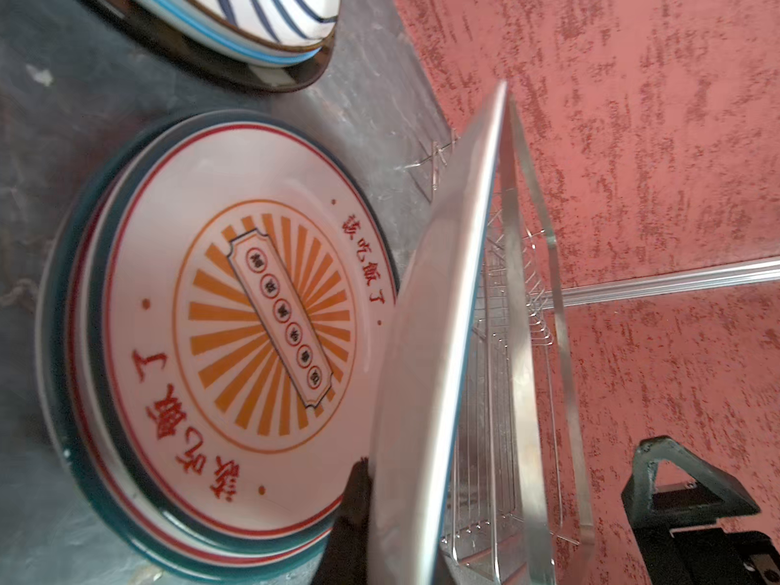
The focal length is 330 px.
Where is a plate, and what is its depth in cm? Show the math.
Position in the image: (240, 417)
Endpoints: (195, 533), (270, 118)
Apparent span = √((270 - 195)² + (533 - 118)²) = 422 px
True span ≈ 16.3 cm
Depth = focal length × true span / apparent span = 330 × 16.3 / 422 = 12.7 cm
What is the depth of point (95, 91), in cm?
13.1
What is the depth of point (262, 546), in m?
0.127
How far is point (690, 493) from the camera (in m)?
0.205
